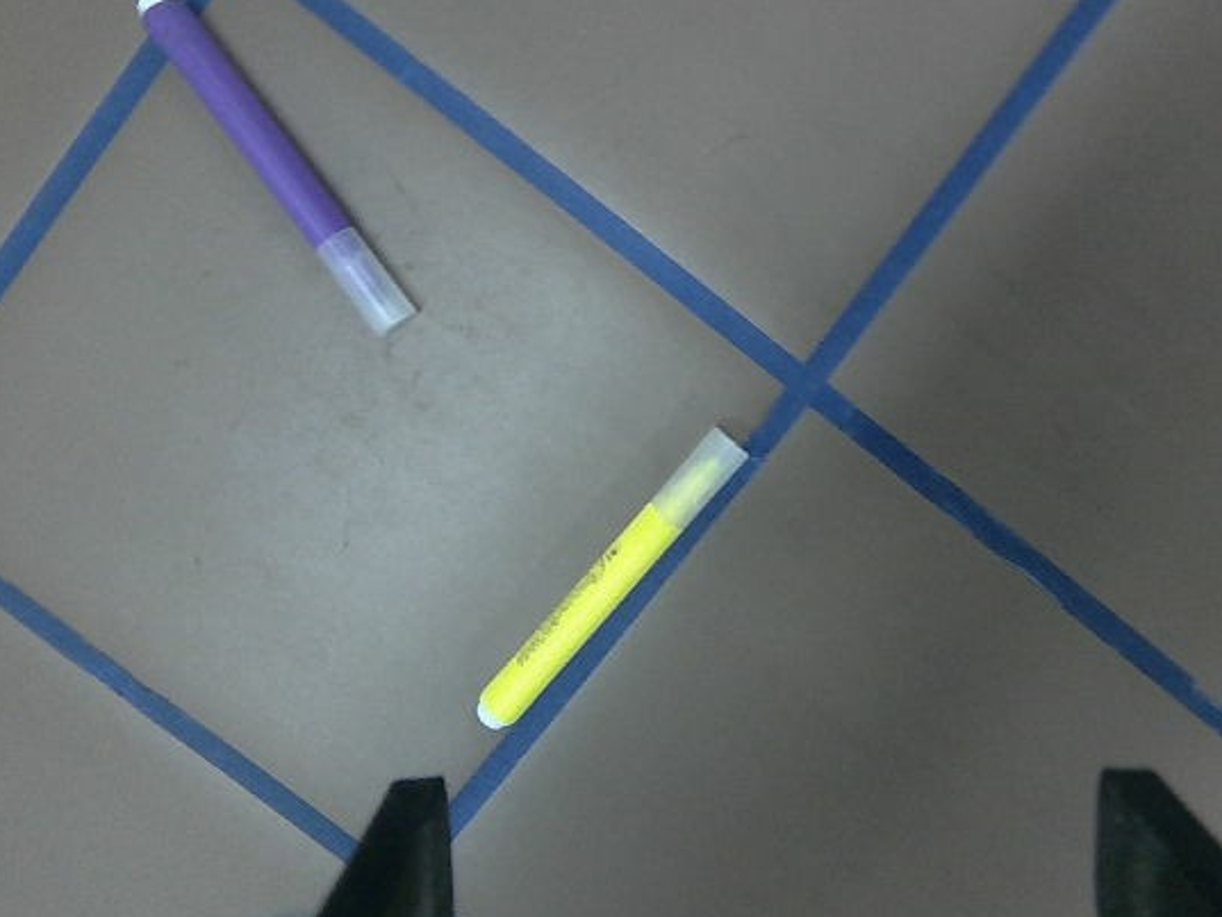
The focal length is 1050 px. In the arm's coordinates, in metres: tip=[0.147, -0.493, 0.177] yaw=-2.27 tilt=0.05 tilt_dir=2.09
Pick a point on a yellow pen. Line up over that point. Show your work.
Yellow pen: pixel (715, 458)
Spot straight below the gripper: (734, 509)
Error right in the image ~ -0.006 m
Error up in the image ~ 0.016 m
Image right, in the arm's axes = (cos(yaw), sin(yaw)) = (cos(-2.27), sin(-2.27)) = (-0.644, -0.765)
Image up, in the arm's axes = (-sin(yaw), cos(yaw)) = (0.765, -0.644)
Move = error right * image right + error up * image up = -0.006 * (-0.644, -0.765) + 0.016 * (0.765, -0.644) = (0.016, -0.006) m
Goal = tip + move = (0.147, -0.493) + (0.016, -0.006) = (0.163, -0.499) m
Distance to move = sqrt(0.016**2 + (-0.006)**2) = 0.017 m
Lined up to begin with (within 0.02 m)? 0.017 < 0.02, so yes
